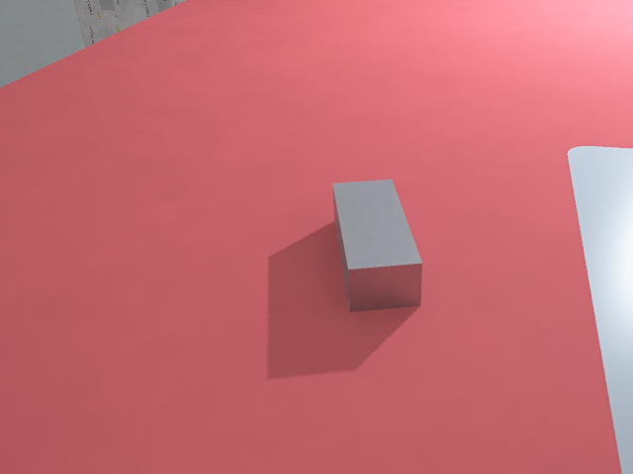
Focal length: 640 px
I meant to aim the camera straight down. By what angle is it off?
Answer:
59°
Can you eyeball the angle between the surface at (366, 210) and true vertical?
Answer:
90°
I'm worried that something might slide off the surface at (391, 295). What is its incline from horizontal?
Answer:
90°
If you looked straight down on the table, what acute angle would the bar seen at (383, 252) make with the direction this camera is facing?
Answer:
1°
